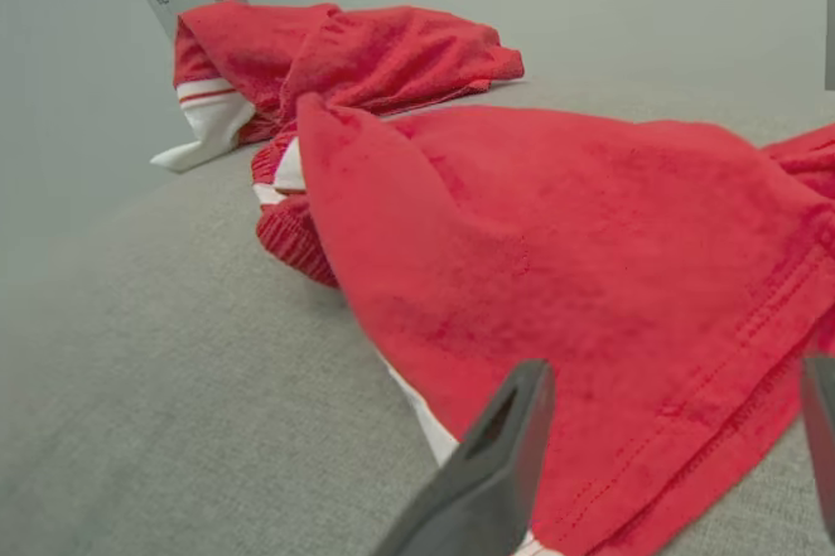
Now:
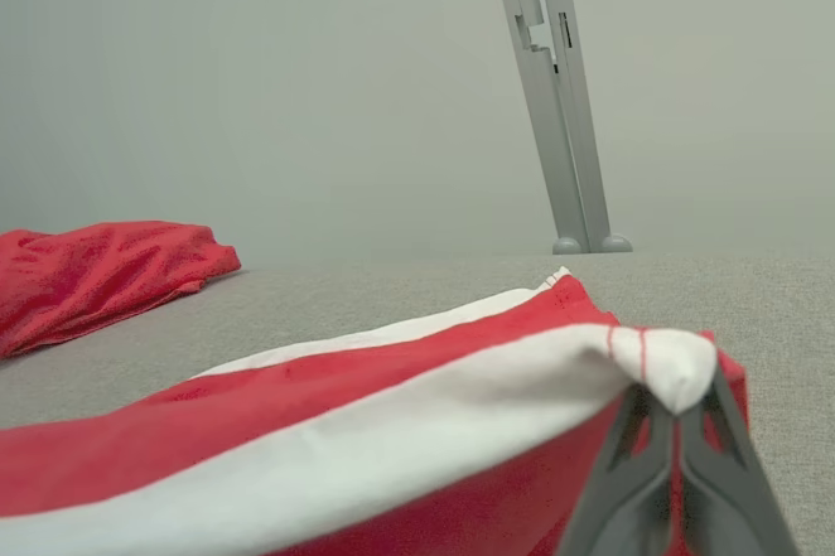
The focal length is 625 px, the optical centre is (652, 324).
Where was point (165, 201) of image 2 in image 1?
hidden
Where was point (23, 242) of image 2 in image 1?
[331, 13]
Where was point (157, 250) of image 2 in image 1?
[453, 41]
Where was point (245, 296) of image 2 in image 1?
[536, 98]
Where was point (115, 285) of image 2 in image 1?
[412, 70]
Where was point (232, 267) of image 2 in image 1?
[516, 73]
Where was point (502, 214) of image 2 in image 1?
[769, 68]
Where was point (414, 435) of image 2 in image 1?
moved
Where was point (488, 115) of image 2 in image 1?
out of view
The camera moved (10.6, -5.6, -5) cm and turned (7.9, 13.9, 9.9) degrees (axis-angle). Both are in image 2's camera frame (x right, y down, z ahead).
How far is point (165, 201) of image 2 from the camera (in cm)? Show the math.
Same point in image 1: hidden, so can't triangulate
Estimated depth ≈ 89.0 cm
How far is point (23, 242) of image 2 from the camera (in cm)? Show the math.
Same point in image 1: (331, 13)
Lens distortion: too large to triangulate
Estimated depth ≈ 46.0 cm
